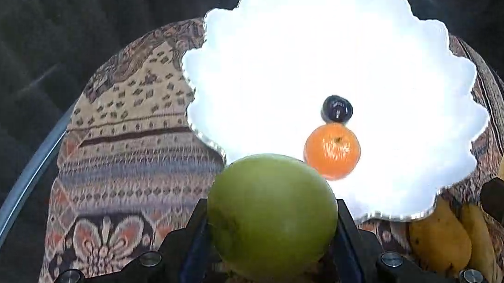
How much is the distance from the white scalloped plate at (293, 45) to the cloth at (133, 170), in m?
about 0.215 metres

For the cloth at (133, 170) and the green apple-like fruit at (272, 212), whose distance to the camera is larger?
the cloth

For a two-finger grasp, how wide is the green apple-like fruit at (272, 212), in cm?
about 4.4 centimetres

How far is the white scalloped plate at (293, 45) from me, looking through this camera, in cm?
about 31.0 centimetres

